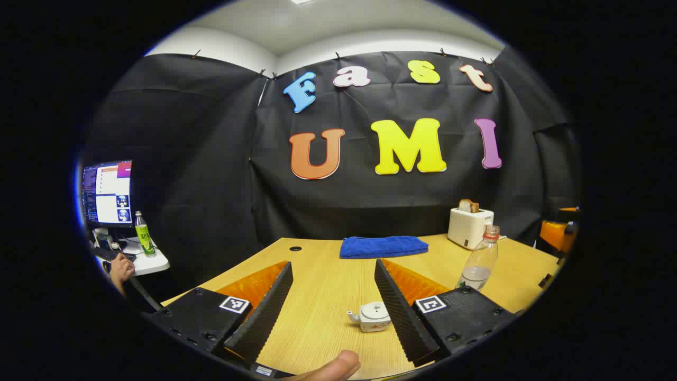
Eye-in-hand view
[request] Is the folded blue towel at (383, 246) farther from the camera than the point at (215, 124)?
[reply] nope
[request] The point at (419, 278) closer than 0.05 metres to the lens?
[reply] nope
[request] Which object lies further away from the lens, the point at (459, 91) or the point at (369, 65)?
[reply] the point at (369, 65)
[request] Can you tell how far the point at (363, 129) is from the camera, in meters?
[reply] ~0.768 metres
[request] Estimate how far the point at (250, 130) lies from the folded blue towel at (383, 246) in the physical scene. [meters]
[reply] ~1.003 metres
[request] How far from the camera would you say the point at (302, 196) is, in meters?
[reply] ~0.812 metres
[request] Need depth of the point at (250, 130) from the camera. [meters]
[reply] ~0.875 metres
